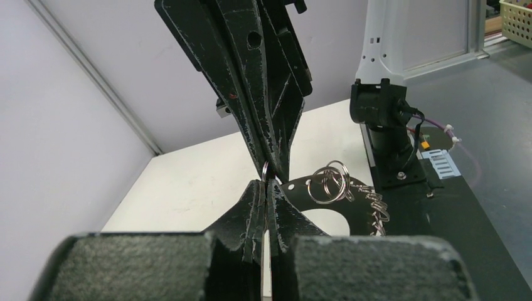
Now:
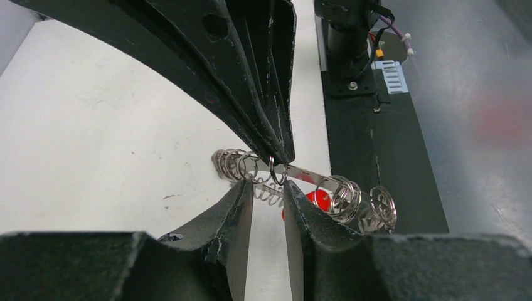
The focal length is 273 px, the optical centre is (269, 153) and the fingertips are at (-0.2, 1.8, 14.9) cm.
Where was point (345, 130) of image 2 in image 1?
[400, 217]
